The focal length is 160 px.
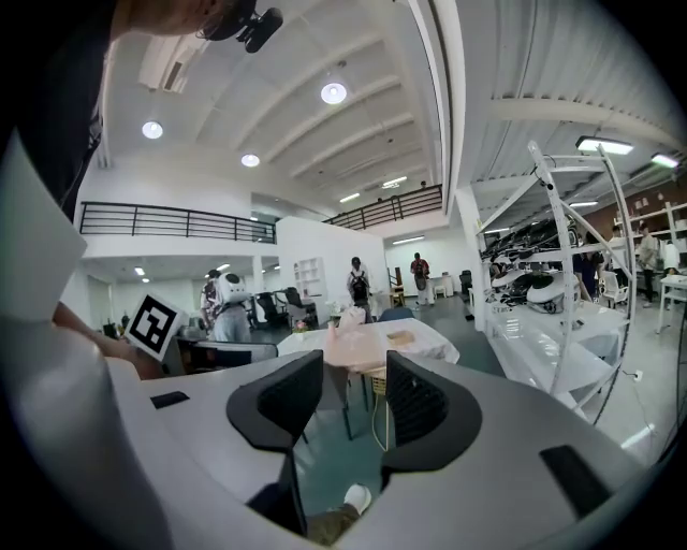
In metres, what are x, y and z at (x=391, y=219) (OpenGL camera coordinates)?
(1.454, 1.808, -5.223)

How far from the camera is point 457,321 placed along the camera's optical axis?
277.7cm

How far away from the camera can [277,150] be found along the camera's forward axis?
4.99 m

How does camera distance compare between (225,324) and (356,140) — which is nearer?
(225,324)

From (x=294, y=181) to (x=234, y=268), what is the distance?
4.59 m

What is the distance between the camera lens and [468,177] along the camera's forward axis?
1.83m

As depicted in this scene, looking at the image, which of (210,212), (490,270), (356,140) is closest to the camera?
(490,270)

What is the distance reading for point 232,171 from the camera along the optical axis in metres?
4.61

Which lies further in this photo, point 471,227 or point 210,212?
point 210,212

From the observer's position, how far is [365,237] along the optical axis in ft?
13.15

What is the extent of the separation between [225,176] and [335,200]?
5.45 m

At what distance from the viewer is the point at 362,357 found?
837mm

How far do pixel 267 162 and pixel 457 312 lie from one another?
832.7 cm

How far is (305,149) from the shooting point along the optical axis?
5.29 metres

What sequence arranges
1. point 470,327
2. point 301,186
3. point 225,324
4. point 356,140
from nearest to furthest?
point 225,324 → point 470,327 → point 356,140 → point 301,186

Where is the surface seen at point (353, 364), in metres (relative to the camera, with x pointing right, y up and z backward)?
(0.029, -0.479, -0.785)

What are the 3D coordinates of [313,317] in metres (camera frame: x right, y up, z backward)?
(-0.924, -1.196, -4.262)

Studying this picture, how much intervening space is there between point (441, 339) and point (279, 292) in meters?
4.83

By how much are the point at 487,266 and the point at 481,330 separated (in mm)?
1011

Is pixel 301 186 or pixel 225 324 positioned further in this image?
pixel 301 186

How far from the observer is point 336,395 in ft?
2.50

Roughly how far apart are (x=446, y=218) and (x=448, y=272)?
1.83 meters

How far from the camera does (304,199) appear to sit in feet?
22.82
